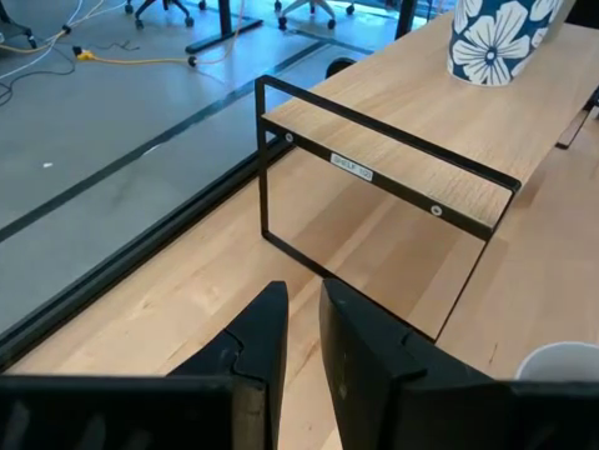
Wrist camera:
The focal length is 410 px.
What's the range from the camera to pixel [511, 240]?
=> Roughly 0.456 m.
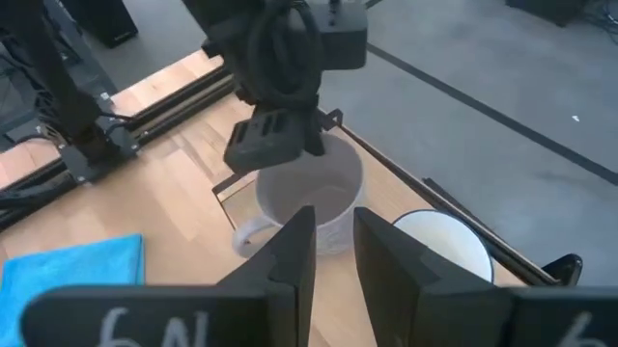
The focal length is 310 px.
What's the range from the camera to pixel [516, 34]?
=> Roughly 2.156 m.
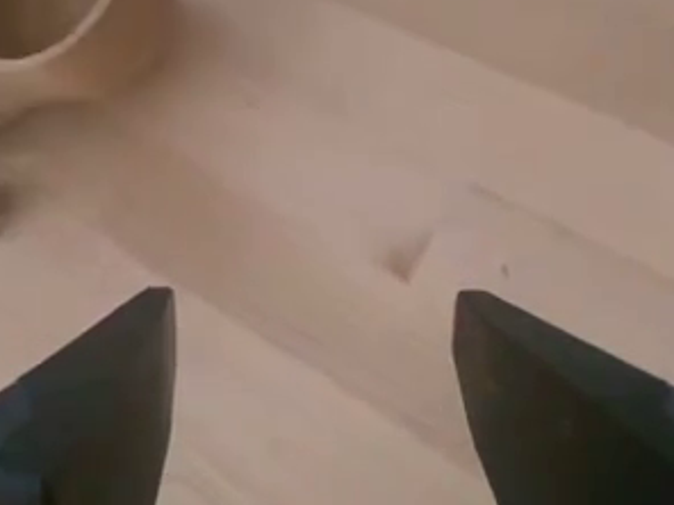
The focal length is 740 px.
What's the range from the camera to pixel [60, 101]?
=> Roughly 0.335 m.
